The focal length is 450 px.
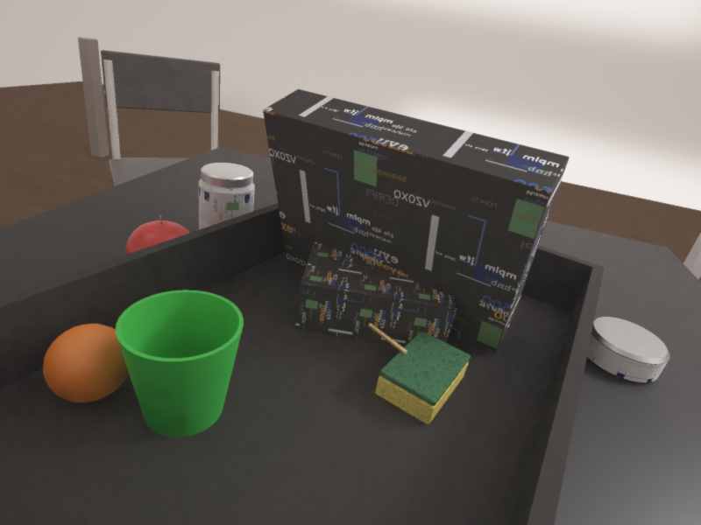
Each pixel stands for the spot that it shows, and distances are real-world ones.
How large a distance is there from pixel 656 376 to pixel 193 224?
2.070 ft

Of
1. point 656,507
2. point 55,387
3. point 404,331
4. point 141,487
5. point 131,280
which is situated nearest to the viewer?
point 141,487

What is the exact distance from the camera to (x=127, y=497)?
29.4 cm

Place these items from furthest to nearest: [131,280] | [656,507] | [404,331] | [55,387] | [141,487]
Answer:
1. [404,331]
2. [131,280]
3. [656,507]
4. [55,387]
5. [141,487]

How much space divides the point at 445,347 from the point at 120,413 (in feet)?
0.960

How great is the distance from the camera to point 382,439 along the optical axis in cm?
36.7

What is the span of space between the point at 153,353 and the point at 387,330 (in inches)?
8.97

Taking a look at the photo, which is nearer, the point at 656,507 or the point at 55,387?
the point at 55,387

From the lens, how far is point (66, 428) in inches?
13.07

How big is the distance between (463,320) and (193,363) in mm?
299

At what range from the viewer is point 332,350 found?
459mm

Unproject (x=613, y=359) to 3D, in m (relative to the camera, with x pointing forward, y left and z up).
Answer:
(0.488, -0.288, -0.106)

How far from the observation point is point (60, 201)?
2.402 m

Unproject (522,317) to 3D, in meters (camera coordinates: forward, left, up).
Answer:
(0.576, -0.222, -0.071)

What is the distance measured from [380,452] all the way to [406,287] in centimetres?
17.9

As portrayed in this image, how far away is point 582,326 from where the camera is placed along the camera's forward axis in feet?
1.427

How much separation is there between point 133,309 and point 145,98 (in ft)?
5.440

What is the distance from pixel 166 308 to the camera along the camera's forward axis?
0.358m

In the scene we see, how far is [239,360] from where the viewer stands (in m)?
0.425

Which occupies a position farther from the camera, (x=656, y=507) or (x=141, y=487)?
(x=656, y=507)

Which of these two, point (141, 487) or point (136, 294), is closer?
point (141, 487)

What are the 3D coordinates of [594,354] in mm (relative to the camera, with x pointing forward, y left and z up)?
(506, -276, -105)

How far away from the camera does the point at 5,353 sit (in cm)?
34.7
